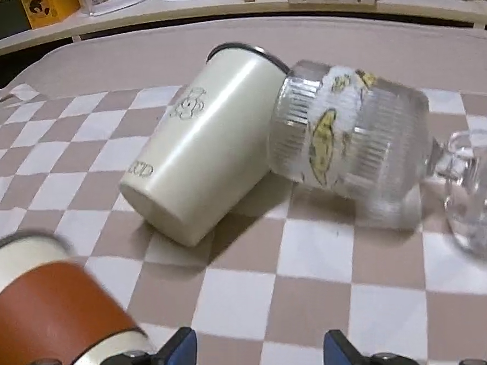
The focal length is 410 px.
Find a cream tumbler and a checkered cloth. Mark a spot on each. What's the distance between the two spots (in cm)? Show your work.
Cream tumbler: pixel (204, 157), depth ~ 20.8 cm
Checkered cloth: pixel (289, 268), depth ~ 22.3 cm
Difference across the image ~ 7.4 cm
Depth difference = 22.3 - 20.8 = 1.5 cm
Straight-line distance = sqrt(difference across the image**2 + depth difference**2) = sqrt(7.4**2 + 1.5**2) = 7.6 cm
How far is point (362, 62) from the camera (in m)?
0.437
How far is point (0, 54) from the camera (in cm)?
72.9
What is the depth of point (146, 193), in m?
0.199
